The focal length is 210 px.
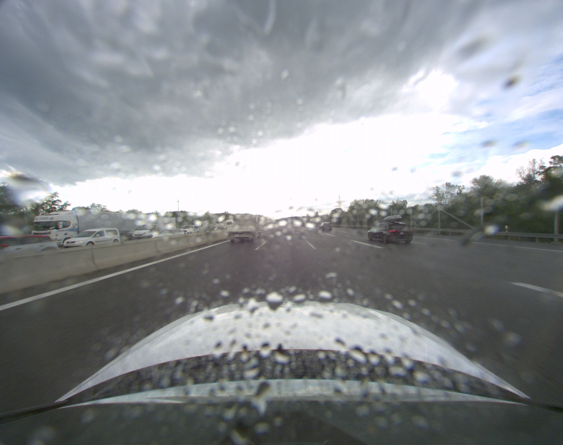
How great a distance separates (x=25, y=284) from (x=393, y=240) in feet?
53.0

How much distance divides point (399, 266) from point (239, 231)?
10630 mm

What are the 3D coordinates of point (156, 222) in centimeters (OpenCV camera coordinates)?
(-1696, 15, 2762)

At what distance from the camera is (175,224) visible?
32.1 m

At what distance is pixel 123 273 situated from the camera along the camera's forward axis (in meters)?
6.77

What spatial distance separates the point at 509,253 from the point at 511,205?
148 ft

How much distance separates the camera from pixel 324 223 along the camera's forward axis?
39.2 metres

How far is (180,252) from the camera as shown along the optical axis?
11.7 meters

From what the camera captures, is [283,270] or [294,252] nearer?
[283,270]

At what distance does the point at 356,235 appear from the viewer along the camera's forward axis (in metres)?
23.7

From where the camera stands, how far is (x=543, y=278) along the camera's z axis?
203 inches

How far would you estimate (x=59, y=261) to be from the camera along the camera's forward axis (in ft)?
20.7

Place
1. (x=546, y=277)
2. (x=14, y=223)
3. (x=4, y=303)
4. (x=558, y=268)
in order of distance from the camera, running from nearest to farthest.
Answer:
(x=4, y=303), (x=546, y=277), (x=558, y=268), (x=14, y=223)

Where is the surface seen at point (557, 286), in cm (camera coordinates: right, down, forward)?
(601, 142, 466)

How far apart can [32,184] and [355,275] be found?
83113mm

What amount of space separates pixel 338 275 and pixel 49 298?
22.5 ft

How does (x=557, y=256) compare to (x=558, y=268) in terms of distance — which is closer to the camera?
(x=558, y=268)

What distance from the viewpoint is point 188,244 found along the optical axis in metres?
14.2

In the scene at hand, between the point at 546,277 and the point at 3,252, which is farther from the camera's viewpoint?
the point at 3,252

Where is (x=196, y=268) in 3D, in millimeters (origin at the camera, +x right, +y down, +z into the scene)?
(-3053, 1600, 7238)

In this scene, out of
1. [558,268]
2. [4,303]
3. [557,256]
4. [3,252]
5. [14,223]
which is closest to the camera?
[4,303]

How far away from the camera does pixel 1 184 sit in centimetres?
5057

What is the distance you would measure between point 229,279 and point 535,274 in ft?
27.1
